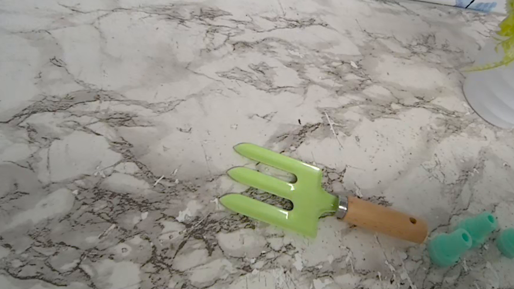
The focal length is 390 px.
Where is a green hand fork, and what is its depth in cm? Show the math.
Location: (315, 203)
Edges: (228, 172), (424, 239)
Size in the image = √((424 - 228)² + (239 - 172)²) = 207 px
Real size ≈ 18.7 cm
Distance = focal length · real size / size in the image = 390 · 18.7 / 207 = 35.2 cm
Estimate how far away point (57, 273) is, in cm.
26.3
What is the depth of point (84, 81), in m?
0.35
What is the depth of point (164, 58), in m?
0.40
